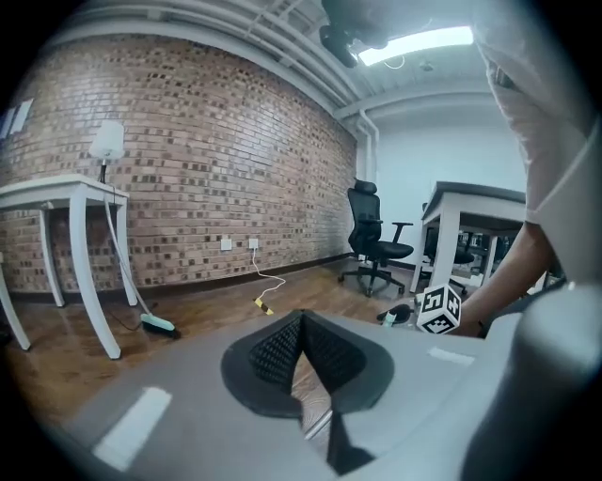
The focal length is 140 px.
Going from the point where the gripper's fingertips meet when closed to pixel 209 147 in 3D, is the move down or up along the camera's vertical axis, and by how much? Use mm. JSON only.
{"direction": "up", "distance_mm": 773}

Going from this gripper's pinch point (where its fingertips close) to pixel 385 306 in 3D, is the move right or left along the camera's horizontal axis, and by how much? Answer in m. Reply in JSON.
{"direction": "right", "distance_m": 0.658}

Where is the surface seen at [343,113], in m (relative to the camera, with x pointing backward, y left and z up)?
(-1.734, -0.684, 1.987)

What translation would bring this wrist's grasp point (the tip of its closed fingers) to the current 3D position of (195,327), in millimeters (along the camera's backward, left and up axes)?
(-499, 596, -443)

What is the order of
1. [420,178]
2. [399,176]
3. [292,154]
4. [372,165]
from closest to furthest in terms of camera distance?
[292,154]
[420,178]
[399,176]
[372,165]

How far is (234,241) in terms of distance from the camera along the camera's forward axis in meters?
1.163

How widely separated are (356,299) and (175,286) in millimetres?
1456

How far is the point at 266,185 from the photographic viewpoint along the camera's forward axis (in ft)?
4.253

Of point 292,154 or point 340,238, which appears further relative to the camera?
point 340,238

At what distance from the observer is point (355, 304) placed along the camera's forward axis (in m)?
1.005

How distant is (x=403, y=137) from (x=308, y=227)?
2233 millimetres

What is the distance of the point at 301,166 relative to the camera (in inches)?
61.20

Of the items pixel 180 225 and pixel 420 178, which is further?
pixel 420 178

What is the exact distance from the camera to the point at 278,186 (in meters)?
1.393

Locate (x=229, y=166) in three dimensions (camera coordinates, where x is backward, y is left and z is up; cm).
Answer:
(-103.3, 58.4, 60.5)

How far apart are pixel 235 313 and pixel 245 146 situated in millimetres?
1347

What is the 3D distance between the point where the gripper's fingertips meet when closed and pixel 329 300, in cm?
108.1

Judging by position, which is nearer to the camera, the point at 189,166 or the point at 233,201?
the point at 189,166

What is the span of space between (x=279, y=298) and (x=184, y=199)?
1.039 metres

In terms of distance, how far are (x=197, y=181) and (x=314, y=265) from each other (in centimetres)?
164.2

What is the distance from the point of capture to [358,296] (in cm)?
113.5

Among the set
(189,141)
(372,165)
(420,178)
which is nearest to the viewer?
(189,141)

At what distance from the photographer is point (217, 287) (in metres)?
1.083

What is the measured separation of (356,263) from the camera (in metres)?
2.194

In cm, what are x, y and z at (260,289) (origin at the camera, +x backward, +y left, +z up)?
(-117.2, 35.0, -44.3)

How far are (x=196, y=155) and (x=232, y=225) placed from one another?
63.8 cm

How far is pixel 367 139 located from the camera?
6.597 ft
